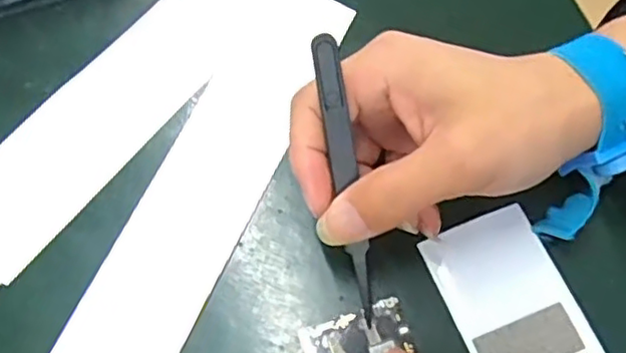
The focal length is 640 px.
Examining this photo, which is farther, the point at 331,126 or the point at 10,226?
the point at 10,226

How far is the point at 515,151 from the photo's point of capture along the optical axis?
0.219m

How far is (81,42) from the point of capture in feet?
1.071

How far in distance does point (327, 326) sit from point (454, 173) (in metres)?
0.087

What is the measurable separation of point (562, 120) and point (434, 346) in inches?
4.06

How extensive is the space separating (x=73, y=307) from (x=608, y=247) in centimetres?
23.2

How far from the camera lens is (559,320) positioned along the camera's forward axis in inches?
10.13

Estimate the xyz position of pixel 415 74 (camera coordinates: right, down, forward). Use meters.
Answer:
(0.036, -0.036, 0.227)

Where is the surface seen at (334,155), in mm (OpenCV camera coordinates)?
(8, -8, 237)

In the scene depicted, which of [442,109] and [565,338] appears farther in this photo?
[565,338]

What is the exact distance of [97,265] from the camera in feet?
0.933

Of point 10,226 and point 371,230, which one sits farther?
point 10,226

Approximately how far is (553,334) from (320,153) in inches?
4.68

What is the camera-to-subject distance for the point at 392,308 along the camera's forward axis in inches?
10.29

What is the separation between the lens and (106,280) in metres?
0.280

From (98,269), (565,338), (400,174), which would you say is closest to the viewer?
(400,174)

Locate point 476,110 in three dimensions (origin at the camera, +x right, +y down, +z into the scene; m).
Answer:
(0.056, -0.022, 0.219)

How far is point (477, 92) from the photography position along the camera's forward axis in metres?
0.223

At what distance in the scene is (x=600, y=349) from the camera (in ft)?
0.832

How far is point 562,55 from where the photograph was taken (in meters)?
0.246

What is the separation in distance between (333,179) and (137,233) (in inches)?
4.06

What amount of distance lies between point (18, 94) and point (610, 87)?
0.265 metres

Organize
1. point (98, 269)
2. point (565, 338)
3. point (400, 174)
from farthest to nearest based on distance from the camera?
point (98, 269) → point (565, 338) → point (400, 174)
